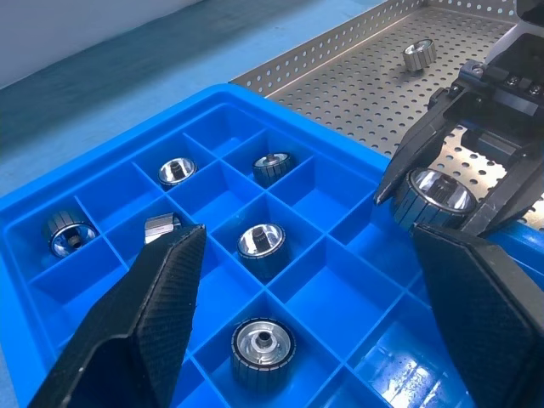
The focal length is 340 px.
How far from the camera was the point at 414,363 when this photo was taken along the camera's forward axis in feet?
0.592

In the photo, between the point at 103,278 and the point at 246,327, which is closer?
the point at 246,327

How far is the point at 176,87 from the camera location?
0.435 m

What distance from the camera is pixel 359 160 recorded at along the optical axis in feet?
0.739

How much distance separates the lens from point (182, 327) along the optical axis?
79mm

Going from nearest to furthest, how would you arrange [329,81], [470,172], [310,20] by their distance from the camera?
1. [470,172]
2. [329,81]
3. [310,20]

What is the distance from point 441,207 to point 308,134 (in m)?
0.124

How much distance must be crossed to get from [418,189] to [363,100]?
0.815ft

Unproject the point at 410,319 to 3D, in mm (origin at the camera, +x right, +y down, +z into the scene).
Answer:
(76, 62, 184)

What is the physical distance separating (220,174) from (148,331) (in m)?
0.215

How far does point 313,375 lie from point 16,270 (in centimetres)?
18.5

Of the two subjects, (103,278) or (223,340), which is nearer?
(223,340)

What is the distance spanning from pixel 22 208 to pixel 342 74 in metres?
0.368

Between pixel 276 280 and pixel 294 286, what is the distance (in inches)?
0.83

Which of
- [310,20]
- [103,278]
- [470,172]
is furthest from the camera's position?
[310,20]

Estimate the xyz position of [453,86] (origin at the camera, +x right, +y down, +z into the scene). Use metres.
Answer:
(0.093, -0.063, 0.169)

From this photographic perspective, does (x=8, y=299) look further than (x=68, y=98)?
No

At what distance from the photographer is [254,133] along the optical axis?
298 mm

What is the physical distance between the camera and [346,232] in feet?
0.742

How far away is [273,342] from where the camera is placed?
177 mm

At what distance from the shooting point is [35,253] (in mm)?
234

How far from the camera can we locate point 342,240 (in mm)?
229

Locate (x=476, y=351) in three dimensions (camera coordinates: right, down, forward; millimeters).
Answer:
(44, 31, 71)
